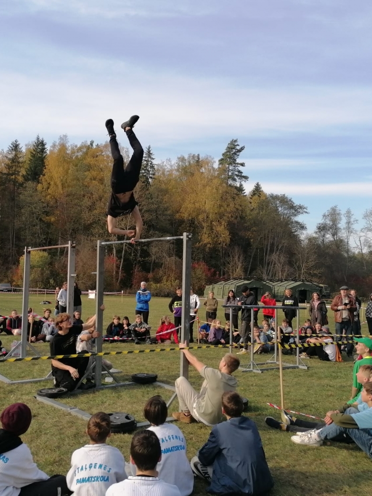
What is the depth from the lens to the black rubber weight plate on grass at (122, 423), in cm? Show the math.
Edges: (110, 423), (136, 423)
Actual size across the line of sight ≈ 31.4 cm
Apparent size = 136 - 110 = 26 px
Focal length ≈ 490 px
Depth = focal length * actual size / apparent size = 490 * 31.4 / 26 = 591.8 cm
